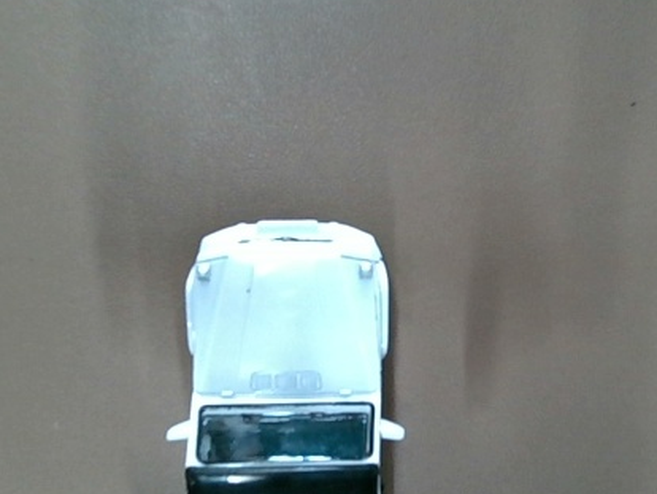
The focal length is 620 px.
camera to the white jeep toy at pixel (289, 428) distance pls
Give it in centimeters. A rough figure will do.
14
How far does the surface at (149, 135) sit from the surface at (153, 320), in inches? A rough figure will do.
2
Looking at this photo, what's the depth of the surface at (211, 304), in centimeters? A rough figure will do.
15
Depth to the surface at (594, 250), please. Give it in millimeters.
178
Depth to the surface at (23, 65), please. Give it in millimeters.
174
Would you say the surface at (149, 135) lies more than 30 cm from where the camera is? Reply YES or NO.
NO.
